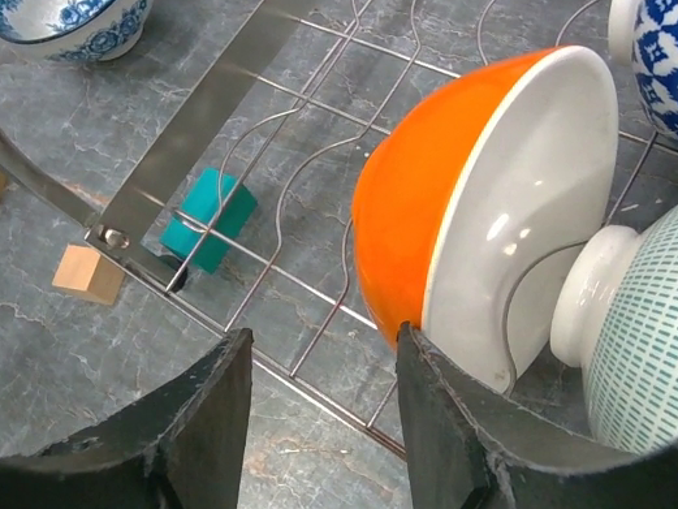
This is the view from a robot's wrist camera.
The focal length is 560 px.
Prompt: In which lateral direction, left or right, does the teal block sit relative to the gripper?
Response: left

Prompt: How far am I from the blue-and-white bowl at [67, 8], measured at the fingertips, in centimeters? Number only.
Response: 38.7

Prompt: Robot, how far forward along the gripper's pointing direction is the teal block from your fingertips, in centimeters? Number only.
Response: 12.3

